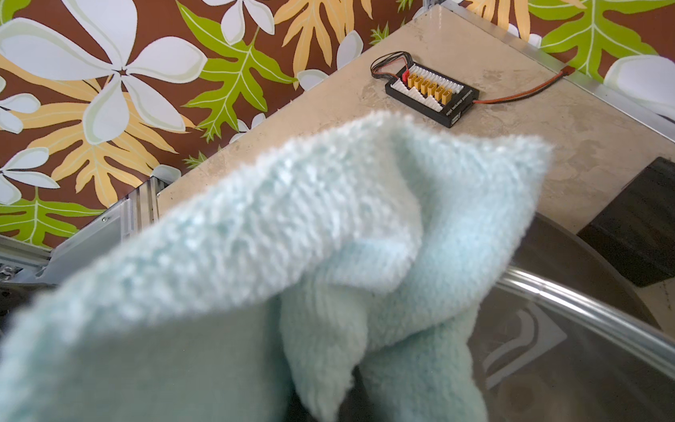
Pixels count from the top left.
[request] Tell me how far into the scene point [364, 107] sits, measured from the camera. Roughly is fine.
[reply] roughly 0.50 m
[request] Tell me how far into the scene point [17, 44] sits, measured from the camera. Roughly is fine.
[reply] roughly 0.34 m
[request] Tell me how far into the scene point [623, 142] sits, measured from the camera. Roughly is fine.
[reply] roughly 0.36 m
[request] Tell me how far into the scene point [101, 88] sits, measured from the camera. Roughly is fine.
[reply] roughly 0.43 m
[request] Tell me how far into the scene point [100, 116] sits, measured from the camera. Roughly is fine.
[reply] roughly 0.45 m
[request] Tell me how far into the scene point [601, 95] sits, measured from the camera. Roughly is fine.
[reply] roughly 0.40 m
